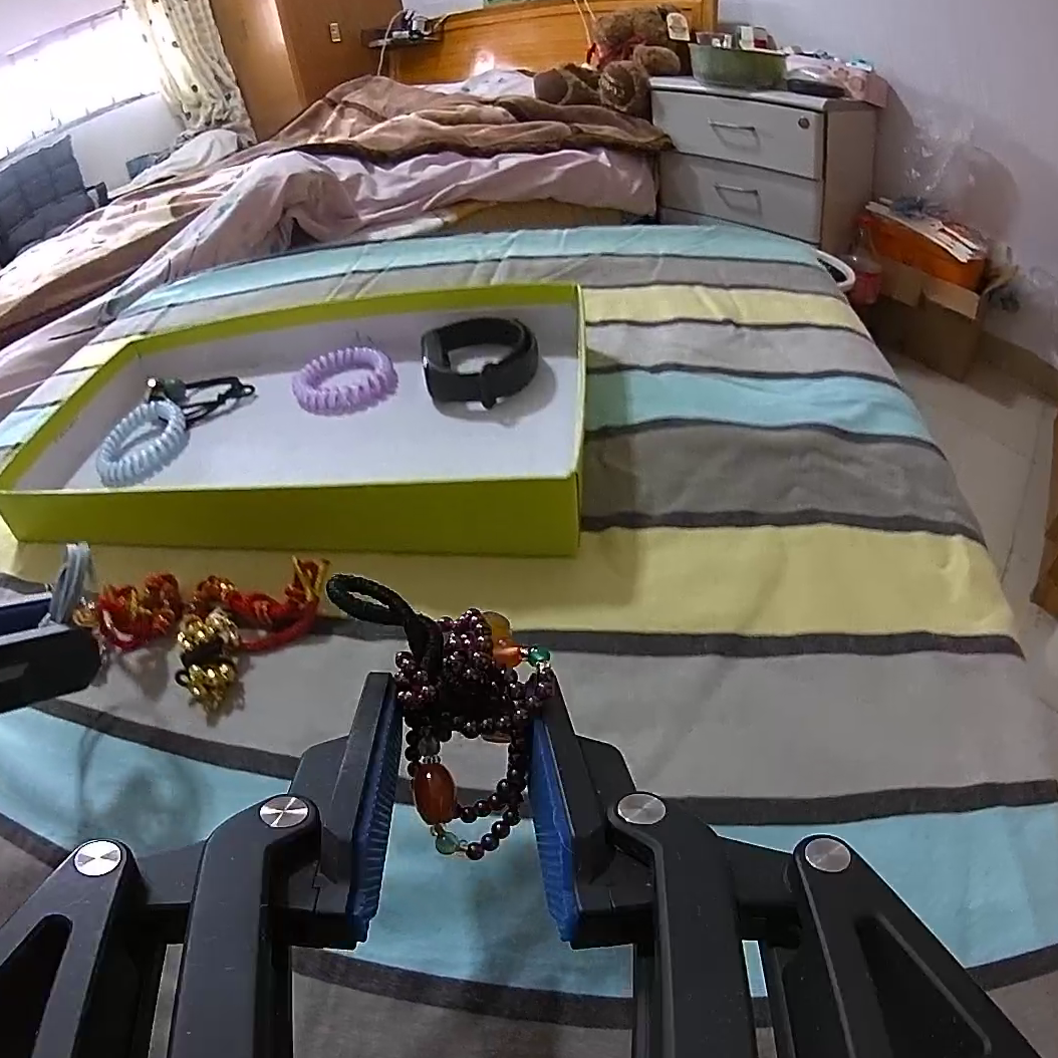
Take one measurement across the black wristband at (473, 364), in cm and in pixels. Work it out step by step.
Actual size ≈ 5.1 cm
Edge pixels: (424, 371), (538, 355)
Size in the image = sqrt((538 - 424)^2 + (371 - 355)^2) = 115 px
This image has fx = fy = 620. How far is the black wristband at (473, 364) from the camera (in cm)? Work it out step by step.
Depth = focal length * actual size / size in the image = 620 * 5.1 / 115 = 27.5 cm
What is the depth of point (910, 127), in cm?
88.5
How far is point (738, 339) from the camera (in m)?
0.283
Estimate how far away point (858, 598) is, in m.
0.166
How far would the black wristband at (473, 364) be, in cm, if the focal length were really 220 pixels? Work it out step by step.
Depth = focal length * actual size / size in the image = 220 * 5.1 / 115 = 9.8 cm
